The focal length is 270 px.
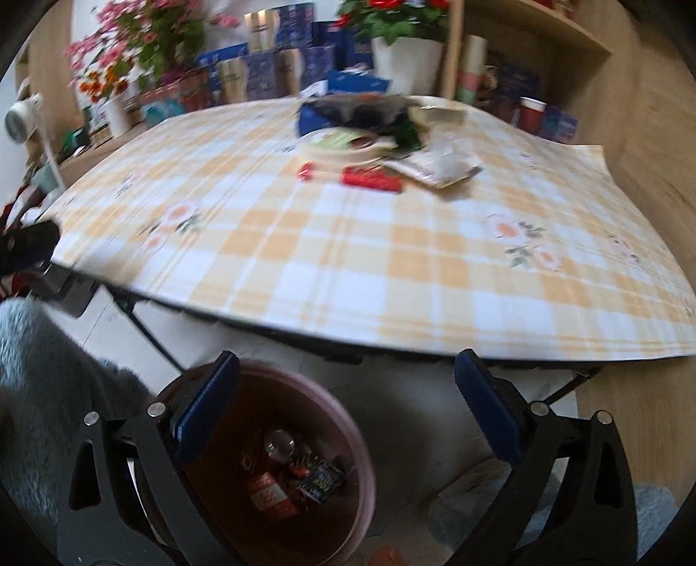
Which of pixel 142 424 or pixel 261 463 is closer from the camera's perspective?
pixel 142 424

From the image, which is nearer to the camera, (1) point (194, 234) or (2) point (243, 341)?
(1) point (194, 234)

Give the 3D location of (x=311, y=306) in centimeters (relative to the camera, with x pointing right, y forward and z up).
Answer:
(-1.9, 13.2, -1.4)

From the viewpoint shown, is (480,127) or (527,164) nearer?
(527,164)

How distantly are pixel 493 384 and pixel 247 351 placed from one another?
0.659 meters

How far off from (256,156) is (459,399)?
636 mm

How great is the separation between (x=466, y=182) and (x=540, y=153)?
11.50 inches

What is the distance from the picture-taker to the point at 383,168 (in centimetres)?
21.5

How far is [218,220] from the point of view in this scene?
0.180 metres

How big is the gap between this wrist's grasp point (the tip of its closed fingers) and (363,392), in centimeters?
50.7

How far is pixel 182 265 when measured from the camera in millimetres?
149

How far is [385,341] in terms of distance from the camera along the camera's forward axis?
11.9 cm

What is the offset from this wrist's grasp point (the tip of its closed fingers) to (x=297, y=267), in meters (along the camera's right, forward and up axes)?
(-0.030, 0.020, 0.043)

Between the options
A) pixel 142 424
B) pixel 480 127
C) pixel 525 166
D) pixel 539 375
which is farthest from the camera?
pixel 539 375

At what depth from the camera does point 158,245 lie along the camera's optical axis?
16.3 centimetres

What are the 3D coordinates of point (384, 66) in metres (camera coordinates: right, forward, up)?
(0.082, 0.472, 0.489)

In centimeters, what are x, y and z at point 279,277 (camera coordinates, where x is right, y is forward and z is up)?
(-3.8, 14.3, 0.1)

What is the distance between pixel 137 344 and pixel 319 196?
79.0 cm

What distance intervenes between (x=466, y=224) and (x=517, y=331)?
0.298ft

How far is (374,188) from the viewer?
208 millimetres

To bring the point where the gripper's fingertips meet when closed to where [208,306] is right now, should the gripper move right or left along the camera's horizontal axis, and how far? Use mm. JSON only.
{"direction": "left", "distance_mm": 76}

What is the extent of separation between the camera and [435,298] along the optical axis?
5.37 inches

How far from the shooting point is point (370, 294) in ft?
0.451

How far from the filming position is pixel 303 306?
131 mm

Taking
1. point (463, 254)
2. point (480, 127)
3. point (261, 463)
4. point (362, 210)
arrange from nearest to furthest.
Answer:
point (463, 254) < point (362, 210) < point (261, 463) < point (480, 127)

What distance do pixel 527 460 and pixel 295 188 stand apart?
22.1 centimetres

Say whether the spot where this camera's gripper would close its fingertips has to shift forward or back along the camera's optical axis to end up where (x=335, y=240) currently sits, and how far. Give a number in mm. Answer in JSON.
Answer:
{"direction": "forward", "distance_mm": 36}
